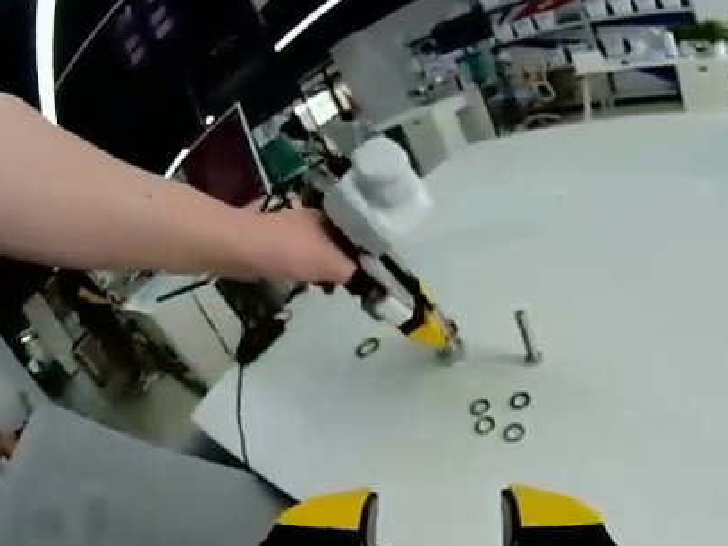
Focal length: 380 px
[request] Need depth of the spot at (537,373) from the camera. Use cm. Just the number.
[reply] 31.2
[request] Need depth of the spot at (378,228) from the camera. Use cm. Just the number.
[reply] 27.9
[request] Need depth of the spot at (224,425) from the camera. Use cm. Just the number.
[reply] 51.2
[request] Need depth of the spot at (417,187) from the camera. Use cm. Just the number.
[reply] 27.7
